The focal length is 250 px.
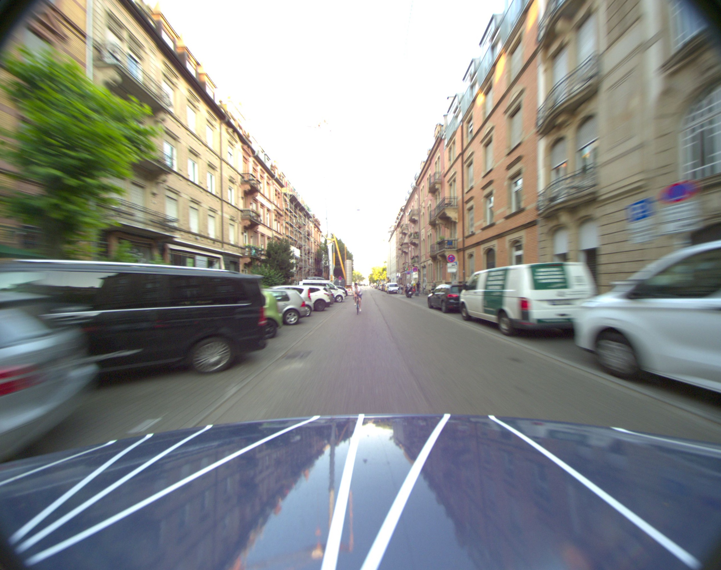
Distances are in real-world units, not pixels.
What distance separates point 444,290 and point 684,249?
7716 mm

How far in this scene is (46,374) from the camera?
91.2 inches

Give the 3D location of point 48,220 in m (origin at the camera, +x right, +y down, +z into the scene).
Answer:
(-7.97, -1.72, 6.45)

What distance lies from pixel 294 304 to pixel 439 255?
16.4 metres

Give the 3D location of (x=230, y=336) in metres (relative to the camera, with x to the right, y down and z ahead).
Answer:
(-2.37, 0.88, 4.56)

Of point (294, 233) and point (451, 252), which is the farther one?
point (294, 233)

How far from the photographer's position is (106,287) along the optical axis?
3664 millimetres

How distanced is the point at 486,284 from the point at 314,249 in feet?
175

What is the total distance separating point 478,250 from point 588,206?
8.69m

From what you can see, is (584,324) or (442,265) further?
(442,265)

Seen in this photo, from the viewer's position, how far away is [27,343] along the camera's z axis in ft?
7.51

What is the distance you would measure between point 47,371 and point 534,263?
14315 mm

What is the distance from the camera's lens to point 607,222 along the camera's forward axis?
7.97 m

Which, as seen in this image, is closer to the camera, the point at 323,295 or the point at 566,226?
the point at 566,226

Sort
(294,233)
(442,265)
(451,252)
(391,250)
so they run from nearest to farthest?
1. (451,252)
2. (442,265)
3. (294,233)
4. (391,250)

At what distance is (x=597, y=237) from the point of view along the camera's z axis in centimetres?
864

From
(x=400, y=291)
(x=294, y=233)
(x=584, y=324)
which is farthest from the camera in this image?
(x=294, y=233)

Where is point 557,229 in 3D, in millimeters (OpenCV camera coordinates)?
(7877, -2345, 10187)

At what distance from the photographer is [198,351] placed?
4.31 metres

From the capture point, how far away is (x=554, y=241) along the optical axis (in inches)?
416

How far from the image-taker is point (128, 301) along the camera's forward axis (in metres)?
3.77

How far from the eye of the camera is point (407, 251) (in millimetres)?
46500

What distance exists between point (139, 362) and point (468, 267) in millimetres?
19435
